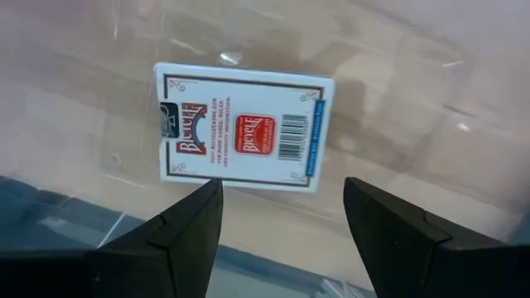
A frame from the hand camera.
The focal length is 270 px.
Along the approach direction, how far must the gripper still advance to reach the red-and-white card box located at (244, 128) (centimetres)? The red-and-white card box located at (244, 128): 4.5 centimetres.
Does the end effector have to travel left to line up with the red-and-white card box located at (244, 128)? yes
